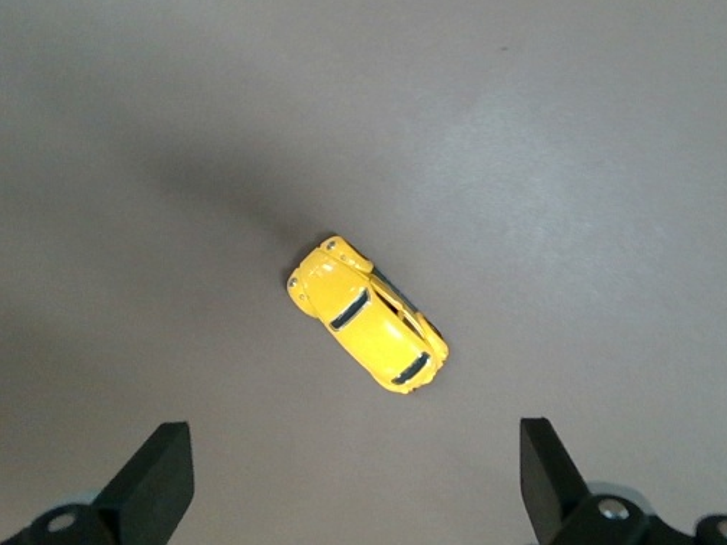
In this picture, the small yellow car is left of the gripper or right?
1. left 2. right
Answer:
1
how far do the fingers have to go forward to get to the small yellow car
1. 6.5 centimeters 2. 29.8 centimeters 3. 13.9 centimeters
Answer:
3
